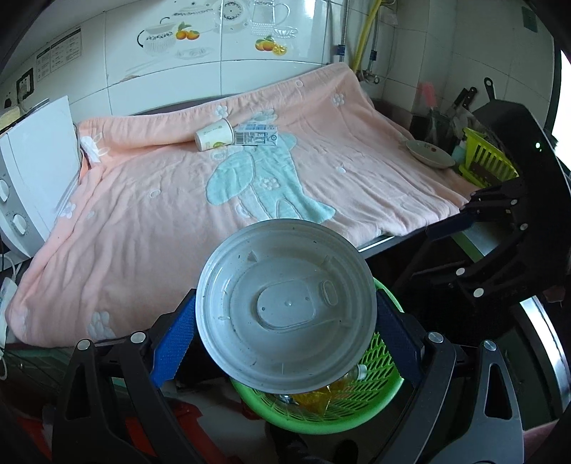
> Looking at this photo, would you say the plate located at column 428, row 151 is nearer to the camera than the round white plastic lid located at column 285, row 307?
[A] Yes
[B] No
B
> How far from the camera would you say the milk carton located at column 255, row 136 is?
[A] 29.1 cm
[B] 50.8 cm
B
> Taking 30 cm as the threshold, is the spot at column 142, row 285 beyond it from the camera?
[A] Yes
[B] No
B
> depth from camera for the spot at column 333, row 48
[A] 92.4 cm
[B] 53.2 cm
B
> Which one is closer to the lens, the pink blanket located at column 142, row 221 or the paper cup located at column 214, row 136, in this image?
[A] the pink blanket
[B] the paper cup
A
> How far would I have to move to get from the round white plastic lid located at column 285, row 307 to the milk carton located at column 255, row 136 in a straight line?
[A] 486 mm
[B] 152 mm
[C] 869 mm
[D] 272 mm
A
